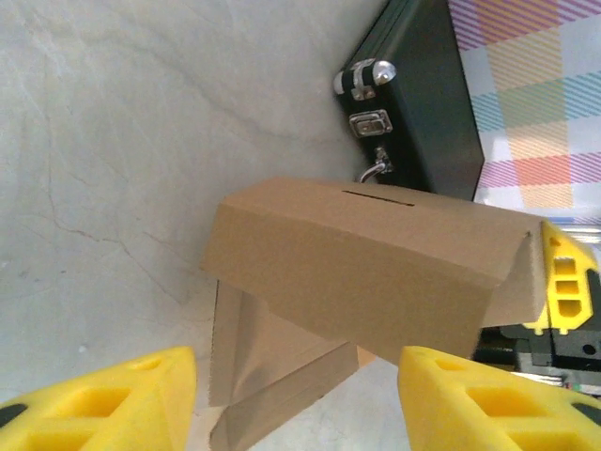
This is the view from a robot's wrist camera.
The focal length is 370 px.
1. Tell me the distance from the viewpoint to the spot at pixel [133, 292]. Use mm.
223 millimetres
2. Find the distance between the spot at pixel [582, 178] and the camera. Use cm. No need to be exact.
69 centimetres
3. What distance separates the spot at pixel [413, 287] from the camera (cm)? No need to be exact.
14 centimetres
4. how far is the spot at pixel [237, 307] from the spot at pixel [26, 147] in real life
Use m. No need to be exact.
0.17 metres
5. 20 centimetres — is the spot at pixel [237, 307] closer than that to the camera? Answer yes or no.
no
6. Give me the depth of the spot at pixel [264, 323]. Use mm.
307 millimetres
